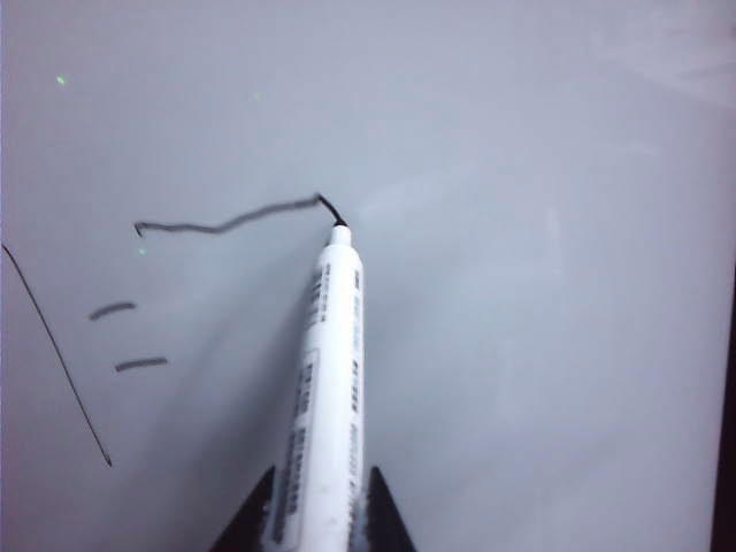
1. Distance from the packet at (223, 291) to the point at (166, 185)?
I don't see any packet in this image.
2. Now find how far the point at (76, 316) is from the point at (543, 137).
201mm
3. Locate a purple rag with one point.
I can't find the purple rag in this picture.
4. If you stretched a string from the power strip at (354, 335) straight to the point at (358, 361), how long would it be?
This image doesn't seem to have a power strip in it.
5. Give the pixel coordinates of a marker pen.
(328, 390)
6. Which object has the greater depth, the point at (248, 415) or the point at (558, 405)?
the point at (248, 415)
